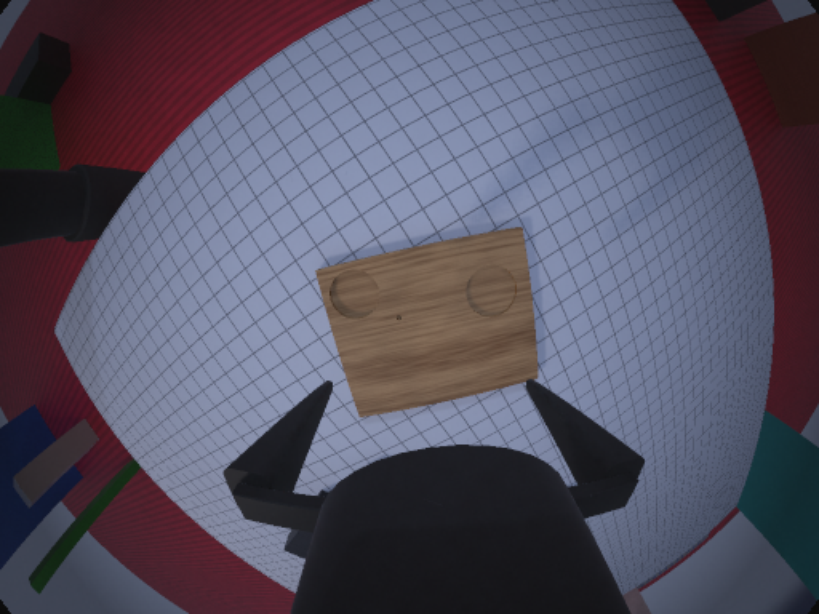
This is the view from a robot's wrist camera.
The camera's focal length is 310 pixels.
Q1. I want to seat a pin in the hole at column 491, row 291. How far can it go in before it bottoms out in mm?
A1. 3

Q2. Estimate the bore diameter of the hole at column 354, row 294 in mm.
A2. 38

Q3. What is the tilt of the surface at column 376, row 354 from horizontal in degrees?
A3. 0

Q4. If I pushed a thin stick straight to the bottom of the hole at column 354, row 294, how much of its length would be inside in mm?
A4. 5

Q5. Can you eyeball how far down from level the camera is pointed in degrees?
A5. 76

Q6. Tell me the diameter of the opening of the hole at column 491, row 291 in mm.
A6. 41

